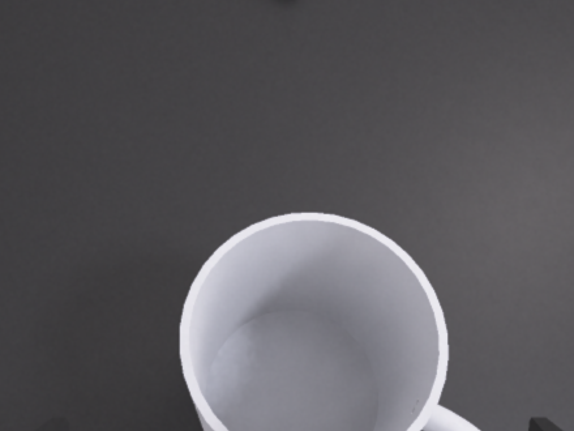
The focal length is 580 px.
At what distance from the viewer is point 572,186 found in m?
0.35

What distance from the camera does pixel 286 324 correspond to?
0.30 metres

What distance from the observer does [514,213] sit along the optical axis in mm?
342

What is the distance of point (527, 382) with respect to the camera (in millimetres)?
295

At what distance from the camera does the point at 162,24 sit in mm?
396

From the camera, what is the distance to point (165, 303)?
30.1 centimetres

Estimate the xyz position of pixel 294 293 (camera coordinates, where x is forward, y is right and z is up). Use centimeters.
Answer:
(27.9, 0.4, -3.7)

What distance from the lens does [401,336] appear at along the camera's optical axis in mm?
237

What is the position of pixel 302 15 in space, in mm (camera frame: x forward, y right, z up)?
(410, 11, 143)

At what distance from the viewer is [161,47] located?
38.5 cm

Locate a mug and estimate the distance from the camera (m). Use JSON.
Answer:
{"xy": [321, 359], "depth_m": 0.289}

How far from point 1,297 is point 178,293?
88mm
